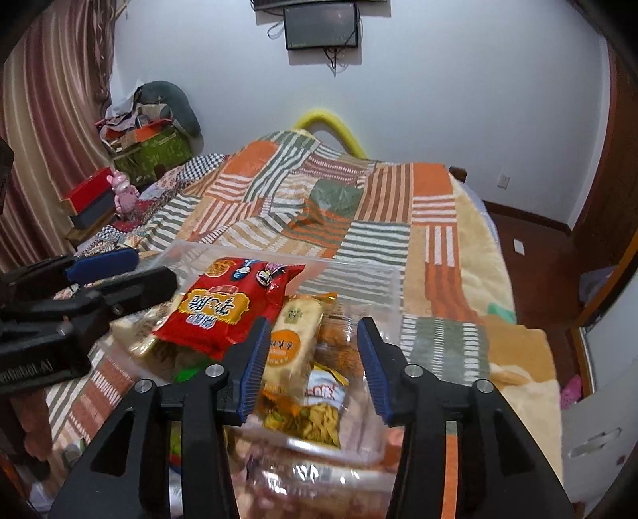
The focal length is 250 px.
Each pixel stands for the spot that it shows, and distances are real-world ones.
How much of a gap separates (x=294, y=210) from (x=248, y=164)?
28.1 centimetres

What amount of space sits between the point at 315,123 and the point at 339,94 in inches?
9.33

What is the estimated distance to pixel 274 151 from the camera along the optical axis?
0.691 metres

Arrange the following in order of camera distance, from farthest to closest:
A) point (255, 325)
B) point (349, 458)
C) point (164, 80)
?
1. point (164, 80)
2. point (349, 458)
3. point (255, 325)

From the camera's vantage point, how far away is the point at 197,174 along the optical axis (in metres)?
0.935

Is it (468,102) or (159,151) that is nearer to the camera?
(468,102)

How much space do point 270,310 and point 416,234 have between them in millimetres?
367

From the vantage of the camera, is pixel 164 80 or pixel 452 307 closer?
pixel 452 307

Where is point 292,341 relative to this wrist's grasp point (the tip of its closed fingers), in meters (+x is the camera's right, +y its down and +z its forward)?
(-0.014, 0.017, 0.040)

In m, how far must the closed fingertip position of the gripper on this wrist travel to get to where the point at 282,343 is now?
0.051

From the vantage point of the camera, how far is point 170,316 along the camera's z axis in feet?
0.592

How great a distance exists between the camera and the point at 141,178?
1271 millimetres

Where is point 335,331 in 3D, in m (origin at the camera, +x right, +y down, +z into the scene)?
(0.019, 0.053, 0.192)

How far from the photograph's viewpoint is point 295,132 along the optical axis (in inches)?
29.71

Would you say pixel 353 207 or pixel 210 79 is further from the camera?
pixel 210 79

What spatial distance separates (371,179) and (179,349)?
1.846 ft

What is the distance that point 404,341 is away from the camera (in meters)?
0.225

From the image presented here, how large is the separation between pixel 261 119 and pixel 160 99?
756 mm

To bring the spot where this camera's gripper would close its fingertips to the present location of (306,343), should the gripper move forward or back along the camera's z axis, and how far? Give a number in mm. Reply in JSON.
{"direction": "forward", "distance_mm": 37}

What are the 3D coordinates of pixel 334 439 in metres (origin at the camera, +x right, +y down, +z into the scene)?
(0.017, 0.126, 0.147)

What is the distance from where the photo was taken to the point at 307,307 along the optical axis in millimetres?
189

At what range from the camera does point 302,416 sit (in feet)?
0.515

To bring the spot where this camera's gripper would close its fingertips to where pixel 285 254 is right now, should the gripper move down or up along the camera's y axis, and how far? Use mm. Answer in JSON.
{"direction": "up", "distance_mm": 51}

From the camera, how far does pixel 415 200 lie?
1.703ft

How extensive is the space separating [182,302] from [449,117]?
1.566 m

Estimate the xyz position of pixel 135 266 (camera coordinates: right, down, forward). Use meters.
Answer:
(-0.128, 0.001, 0.147)

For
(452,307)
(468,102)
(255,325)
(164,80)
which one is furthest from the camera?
(164,80)
